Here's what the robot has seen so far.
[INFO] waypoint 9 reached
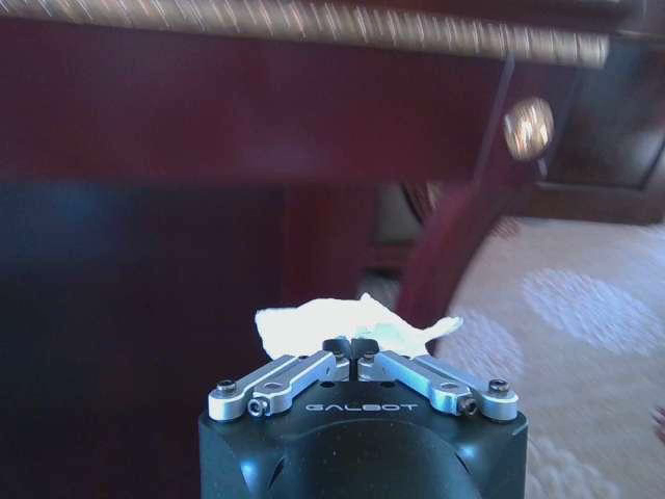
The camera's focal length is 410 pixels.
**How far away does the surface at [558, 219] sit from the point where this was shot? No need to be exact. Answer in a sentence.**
From the viewpoint of this photo, the surface at [558, 219] is 199 cm away.

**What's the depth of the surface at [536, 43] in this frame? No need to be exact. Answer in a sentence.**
The surface at [536, 43] appears at a camera distance of 30 cm.

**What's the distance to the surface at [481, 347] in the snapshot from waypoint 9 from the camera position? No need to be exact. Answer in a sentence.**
The image puts the surface at [481, 347] in the snapshot from waypoint 9 at a depth of 116 cm.

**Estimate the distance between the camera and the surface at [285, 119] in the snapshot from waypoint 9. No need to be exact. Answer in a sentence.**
Measured from the camera, the surface at [285, 119] in the snapshot from waypoint 9 is 30 cm away.

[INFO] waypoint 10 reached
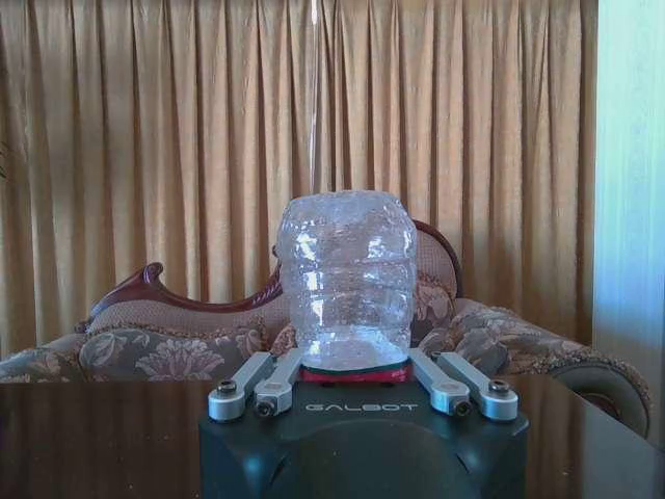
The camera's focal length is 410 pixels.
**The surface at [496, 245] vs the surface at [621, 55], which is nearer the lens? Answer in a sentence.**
Looking at the surface at [496, 245] and the surface at [621, 55], what sits nearer the lens is the surface at [621, 55].

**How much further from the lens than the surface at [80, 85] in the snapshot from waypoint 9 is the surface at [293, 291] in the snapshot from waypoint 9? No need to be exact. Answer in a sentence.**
The difference in camera distance, the surface at [293, 291] in the snapshot from waypoint 9 minus the surface at [80, 85] in the snapshot from waypoint 9, is 62 cm.

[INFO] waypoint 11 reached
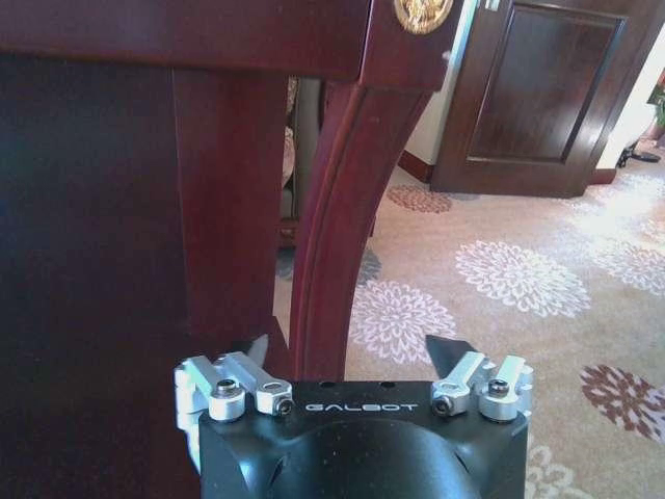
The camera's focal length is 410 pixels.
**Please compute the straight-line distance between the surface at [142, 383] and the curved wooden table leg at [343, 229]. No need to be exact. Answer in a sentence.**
Measured point to point, the surface at [142, 383] and the curved wooden table leg at [343, 229] are 55 cm apart.

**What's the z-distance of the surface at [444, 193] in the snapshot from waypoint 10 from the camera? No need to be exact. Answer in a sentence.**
The scene depth at the surface at [444, 193] in the snapshot from waypoint 10 is 241 cm.

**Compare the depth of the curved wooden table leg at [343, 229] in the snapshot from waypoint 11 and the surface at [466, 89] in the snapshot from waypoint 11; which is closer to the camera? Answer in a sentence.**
Between the curved wooden table leg at [343, 229] in the snapshot from waypoint 11 and the surface at [466, 89] in the snapshot from waypoint 11, the lens is nearest to the curved wooden table leg at [343, 229] in the snapshot from waypoint 11.

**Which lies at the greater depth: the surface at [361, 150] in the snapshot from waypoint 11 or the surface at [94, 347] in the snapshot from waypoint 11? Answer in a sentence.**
Comparing the surface at [94, 347] in the snapshot from waypoint 11 and the surface at [361, 150] in the snapshot from waypoint 11, the more distant object is the surface at [94, 347] in the snapshot from waypoint 11.

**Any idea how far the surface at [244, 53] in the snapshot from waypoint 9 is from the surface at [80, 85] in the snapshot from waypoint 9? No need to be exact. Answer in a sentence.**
The distance of the surface at [244, 53] in the snapshot from waypoint 9 from the surface at [80, 85] in the snapshot from waypoint 9 is about 11 cm.

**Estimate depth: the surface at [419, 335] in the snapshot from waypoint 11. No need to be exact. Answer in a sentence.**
The range from the camera to the surface at [419, 335] in the snapshot from waypoint 11 is 106 cm.

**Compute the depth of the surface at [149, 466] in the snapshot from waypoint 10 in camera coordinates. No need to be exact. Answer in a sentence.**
From the lens, the surface at [149, 466] in the snapshot from waypoint 10 is about 40 cm away.

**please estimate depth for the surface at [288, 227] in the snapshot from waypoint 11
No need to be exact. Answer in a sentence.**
The distance between the lens and the surface at [288, 227] in the snapshot from waypoint 11 is 117 cm.

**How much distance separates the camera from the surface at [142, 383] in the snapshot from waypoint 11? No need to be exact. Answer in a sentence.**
From the look of it, the surface at [142, 383] in the snapshot from waypoint 11 is 74 cm from the camera.

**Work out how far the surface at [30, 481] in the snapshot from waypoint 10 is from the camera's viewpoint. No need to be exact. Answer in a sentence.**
The distance from the camera to the surface at [30, 481] in the snapshot from waypoint 10 is 38 cm.

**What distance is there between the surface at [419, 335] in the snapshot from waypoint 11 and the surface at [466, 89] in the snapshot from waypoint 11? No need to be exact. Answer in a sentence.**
Going straight from the surface at [419, 335] in the snapshot from waypoint 11 to the surface at [466, 89] in the snapshot from waypoint 11 covers 120 cm.

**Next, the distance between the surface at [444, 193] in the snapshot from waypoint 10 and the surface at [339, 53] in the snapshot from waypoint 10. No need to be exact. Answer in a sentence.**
The 3D distance between the surface at [444, 193] in the snapshot from waypoint 10 and the surface at [339, 53] in the snapshot from waypoint 10 comes to 102 cm.

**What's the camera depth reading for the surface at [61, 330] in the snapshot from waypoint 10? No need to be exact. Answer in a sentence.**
The surface at [61, 330] in the snapshot from waypoint 10 sits 233 cm from the camera.

